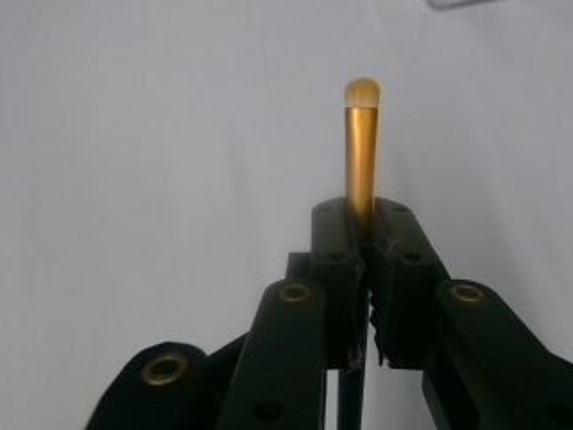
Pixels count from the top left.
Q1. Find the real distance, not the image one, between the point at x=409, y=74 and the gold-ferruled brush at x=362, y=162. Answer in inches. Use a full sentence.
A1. The straight-line distance between the point at x=409, y=74 and the gold-ferruled brush at x=362, y=162 is 6.6 inches.

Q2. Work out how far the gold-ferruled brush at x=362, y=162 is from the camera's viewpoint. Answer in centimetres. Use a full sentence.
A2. In this image, the depth of the gold-ferruled brush at x=362, y=162 is roughly 8.3 centimetres.

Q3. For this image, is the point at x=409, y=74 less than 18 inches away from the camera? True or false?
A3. true

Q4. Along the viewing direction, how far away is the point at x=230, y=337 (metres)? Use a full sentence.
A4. The point at x=230, y=337 appears at a camera distance of 0.182 metres.

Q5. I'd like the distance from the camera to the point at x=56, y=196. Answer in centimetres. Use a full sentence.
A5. The point at x=56, y=196 lies at roughly 21.2 centimetres from the camera.

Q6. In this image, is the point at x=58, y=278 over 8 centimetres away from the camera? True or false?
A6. true

